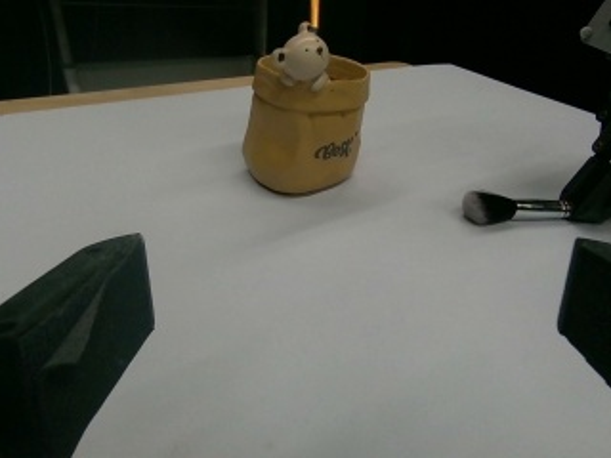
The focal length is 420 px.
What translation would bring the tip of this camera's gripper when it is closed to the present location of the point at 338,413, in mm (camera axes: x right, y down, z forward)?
(1, 63, 45)

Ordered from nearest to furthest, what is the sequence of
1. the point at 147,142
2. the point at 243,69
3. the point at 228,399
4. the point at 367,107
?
the point at 228,399 → the point at 147,142 → the point at 367,107 → the point at 243,69

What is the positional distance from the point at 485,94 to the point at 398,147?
247 mm

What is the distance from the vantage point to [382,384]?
0.171 metres

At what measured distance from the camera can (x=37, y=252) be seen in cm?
21.8

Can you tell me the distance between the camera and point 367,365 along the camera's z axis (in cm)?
17.8

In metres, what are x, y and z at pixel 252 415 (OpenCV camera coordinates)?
(-0.020, 0.070, 0.155)

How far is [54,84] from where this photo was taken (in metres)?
1.505

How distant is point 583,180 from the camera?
288 millimetres

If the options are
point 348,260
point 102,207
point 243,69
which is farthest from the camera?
point 243,69

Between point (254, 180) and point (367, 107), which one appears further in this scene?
point (367, 107)

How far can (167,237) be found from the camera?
0.779ft

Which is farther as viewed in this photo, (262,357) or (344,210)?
(344,210)

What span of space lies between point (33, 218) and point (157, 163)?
0.095 metres

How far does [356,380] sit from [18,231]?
19.8cm

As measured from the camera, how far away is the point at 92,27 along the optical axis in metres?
1.467

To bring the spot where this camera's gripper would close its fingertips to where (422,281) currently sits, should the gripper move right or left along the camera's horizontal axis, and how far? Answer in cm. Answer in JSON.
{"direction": "right", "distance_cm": 5.2}

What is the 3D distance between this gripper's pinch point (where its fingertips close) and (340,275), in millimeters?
112

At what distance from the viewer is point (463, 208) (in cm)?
28.6

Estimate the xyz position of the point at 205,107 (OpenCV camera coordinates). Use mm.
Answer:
(-99, -120, 413)

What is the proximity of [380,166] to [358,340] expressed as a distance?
183mm

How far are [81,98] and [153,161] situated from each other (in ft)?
0.702

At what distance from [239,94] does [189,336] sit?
335 mm

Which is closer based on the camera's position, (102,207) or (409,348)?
(409,348)

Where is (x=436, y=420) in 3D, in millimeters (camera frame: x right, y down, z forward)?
(51, 74, 159)

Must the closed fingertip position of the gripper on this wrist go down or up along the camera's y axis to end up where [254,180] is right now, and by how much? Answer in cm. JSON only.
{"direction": "up", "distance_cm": 4.3}

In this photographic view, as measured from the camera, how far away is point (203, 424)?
0.150m
